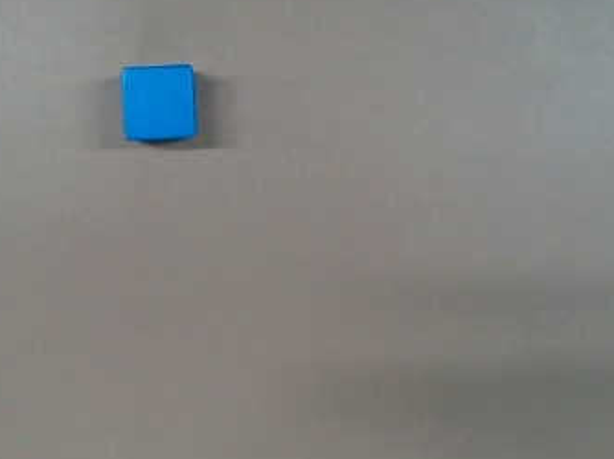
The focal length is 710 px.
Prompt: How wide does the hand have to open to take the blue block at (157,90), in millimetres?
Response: A grasp on the blue block at (157,90) requires a jaw opening of about 47 mm.

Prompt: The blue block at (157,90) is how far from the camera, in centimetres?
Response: From where the picture was taken, the blue block at (157,90) is about 47.0 cm away.

